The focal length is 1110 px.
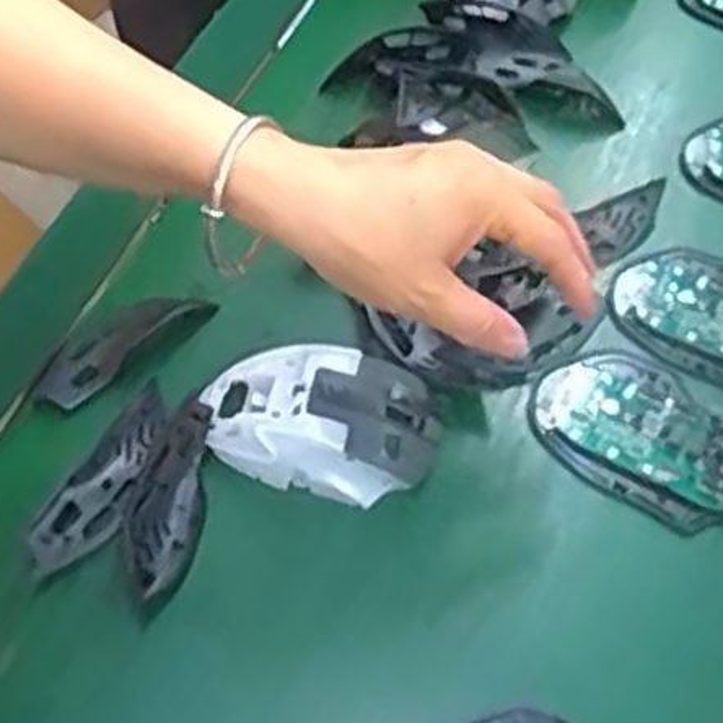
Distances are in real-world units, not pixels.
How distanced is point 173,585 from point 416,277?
19.1cm

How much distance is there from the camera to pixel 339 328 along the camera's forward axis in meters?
0.588

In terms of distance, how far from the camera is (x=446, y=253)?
41.3 centimetres

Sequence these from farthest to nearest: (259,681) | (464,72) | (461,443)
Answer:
(464,72) > (461,443) > (259,681)

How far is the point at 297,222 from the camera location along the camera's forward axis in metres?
0.401

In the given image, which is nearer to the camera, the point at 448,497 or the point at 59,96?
the point at 59,96

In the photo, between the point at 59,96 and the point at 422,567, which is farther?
the point at 422,567

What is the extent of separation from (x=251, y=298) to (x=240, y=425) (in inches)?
3.65

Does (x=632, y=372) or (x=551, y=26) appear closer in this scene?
(x=632, y=372)

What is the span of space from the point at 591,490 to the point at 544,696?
94 millimetres

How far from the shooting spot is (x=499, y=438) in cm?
56.0

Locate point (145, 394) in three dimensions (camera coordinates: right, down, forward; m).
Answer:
(-0.106, 0.016, 0.547)

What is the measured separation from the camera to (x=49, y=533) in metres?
0.510

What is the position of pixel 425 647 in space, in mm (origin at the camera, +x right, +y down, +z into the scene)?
(28, 126, 518)

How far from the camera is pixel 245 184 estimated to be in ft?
1.316

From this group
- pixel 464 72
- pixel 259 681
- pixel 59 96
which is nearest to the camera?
pixel 59 96

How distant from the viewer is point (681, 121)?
26.25 inches

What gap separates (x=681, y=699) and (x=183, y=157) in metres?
0.312

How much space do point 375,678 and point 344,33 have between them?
1.965 ft

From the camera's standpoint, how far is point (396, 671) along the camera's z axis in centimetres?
51.1

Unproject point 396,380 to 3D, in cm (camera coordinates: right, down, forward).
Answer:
(1.7, 0.8, 53.8)

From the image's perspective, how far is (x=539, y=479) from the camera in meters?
0.548

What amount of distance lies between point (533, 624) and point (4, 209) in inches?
43.63
